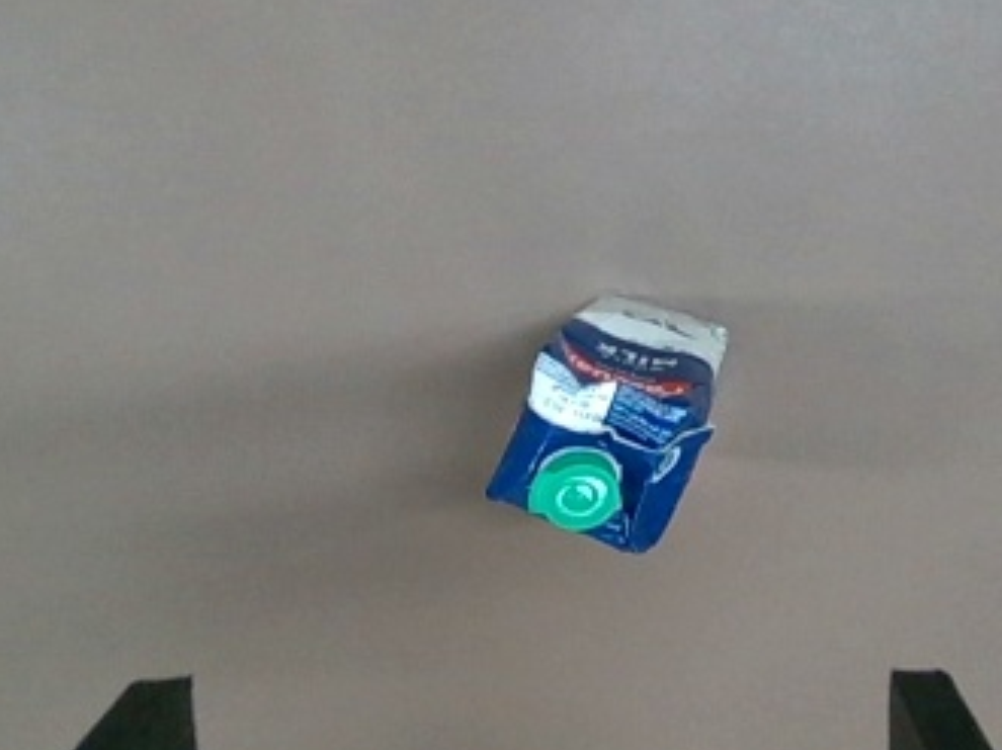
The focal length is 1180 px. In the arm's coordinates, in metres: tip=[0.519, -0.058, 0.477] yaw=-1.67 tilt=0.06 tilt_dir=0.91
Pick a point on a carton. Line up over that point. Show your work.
Carton: pixel (608, 426)
Spot straight below the gripper: (633, 325)
Offset right in the picture ≈ -0.007 m
Offset up in the picture ≈ -0.025 m
Picture right, in the arm's axes = (cos(yaw), sin(yaw)) = (cos(-1.67), sin(-1.67)) = (-0.099, -0.995)
Picture up, in the arm's axes = (-sin(yaw), cos(yaw)) = (0.995, -0.099)
Move = offset right × picture right + offset up × picture up = -0.007 × (-0.099, -0.995) + (-0.025) × (0.995, -0.099) = (-0.024, 0.009) m
New position = tip + move = (0.519, -0.058) + (-0.024, 0.009) = (0.495, -0.049) m
Distance to move = √((-0.024)² + 0.009²) = 0.026 m
Lined up before the move (within 0.02 m)? 0.026 ≥ 0.02, so no
